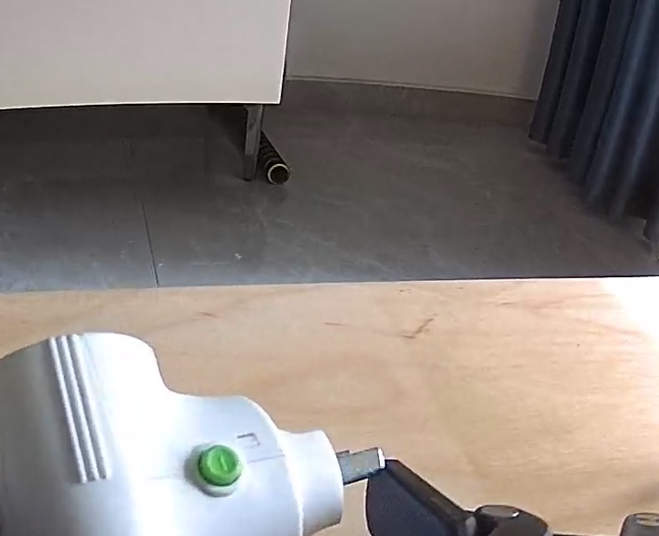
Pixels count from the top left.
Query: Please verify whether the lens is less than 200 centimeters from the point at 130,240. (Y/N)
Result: Y.
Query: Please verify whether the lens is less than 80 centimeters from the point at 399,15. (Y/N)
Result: N.
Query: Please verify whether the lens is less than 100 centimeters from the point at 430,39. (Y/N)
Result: N.
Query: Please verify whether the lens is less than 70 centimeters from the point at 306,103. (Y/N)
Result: N.
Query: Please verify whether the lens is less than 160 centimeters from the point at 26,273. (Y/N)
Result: Y.
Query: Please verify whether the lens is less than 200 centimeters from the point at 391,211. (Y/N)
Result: Y.
